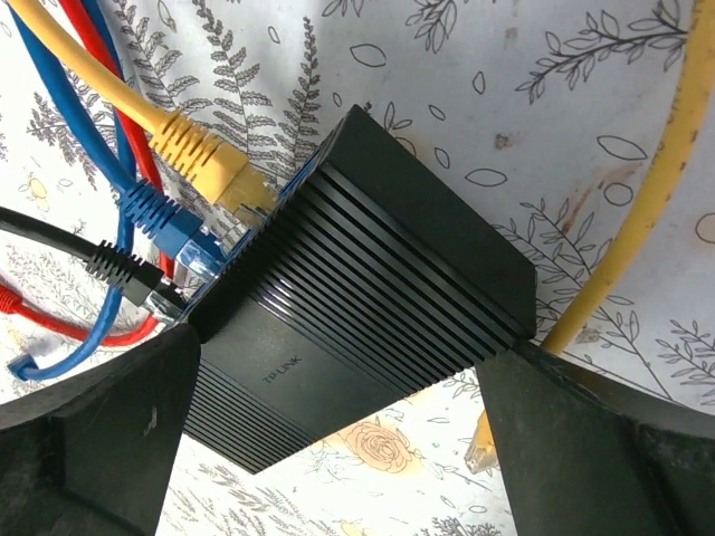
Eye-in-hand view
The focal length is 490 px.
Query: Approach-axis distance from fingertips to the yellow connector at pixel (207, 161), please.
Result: 2.1 cm
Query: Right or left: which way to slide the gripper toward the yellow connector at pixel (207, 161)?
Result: left
